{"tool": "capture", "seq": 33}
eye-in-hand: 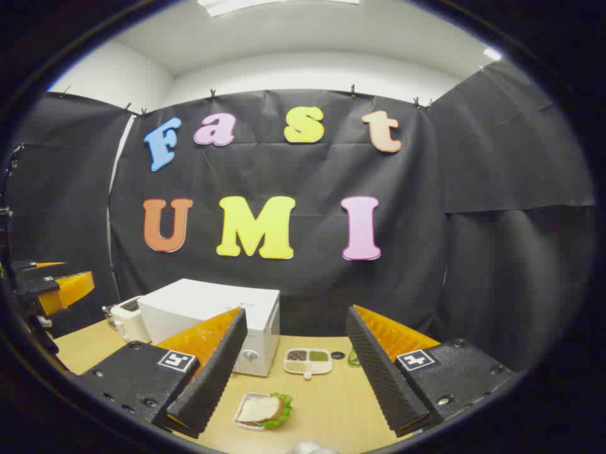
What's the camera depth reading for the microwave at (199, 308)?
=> 47.0cm
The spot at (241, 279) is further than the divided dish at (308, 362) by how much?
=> 33.8cm
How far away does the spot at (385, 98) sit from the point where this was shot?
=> 87.9cm
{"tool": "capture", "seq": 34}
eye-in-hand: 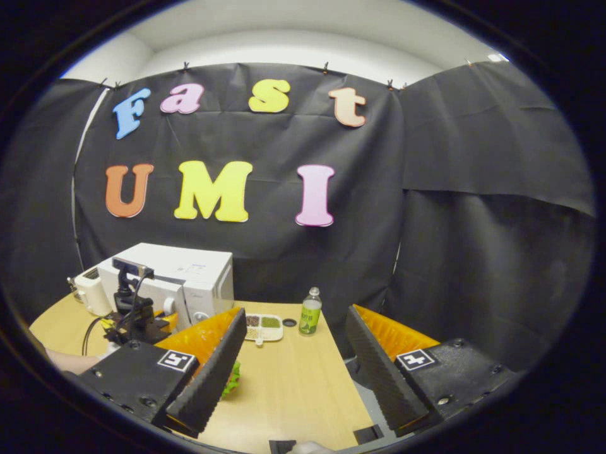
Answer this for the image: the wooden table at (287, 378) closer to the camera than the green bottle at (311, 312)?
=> yes
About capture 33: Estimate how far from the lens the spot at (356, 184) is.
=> 87.9cm
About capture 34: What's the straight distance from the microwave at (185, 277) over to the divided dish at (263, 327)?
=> 33.9cm
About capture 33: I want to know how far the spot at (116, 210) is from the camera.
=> 87.5cm
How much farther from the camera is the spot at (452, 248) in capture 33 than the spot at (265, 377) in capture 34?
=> 35.4cm
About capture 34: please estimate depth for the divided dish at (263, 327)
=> 61.5cm
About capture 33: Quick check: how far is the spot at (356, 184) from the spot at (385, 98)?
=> 68.2cm
